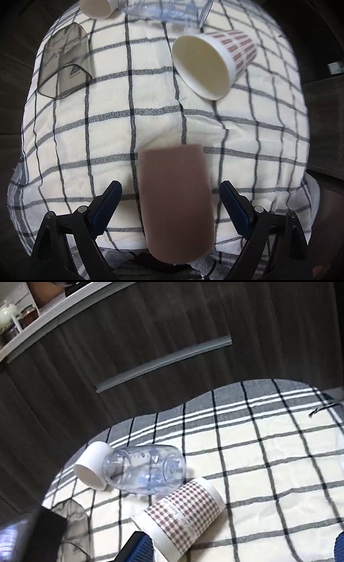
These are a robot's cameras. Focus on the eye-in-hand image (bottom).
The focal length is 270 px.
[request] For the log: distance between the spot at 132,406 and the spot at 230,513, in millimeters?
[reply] 913 millimeters
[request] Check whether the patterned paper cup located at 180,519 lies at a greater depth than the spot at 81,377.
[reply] No
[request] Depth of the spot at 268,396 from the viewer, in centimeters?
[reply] 45.8 centimeters
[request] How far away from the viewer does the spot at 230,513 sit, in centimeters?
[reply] 30.6 centimeters
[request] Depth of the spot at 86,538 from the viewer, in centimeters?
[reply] 37.8 centimeters
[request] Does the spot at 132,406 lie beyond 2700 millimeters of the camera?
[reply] No
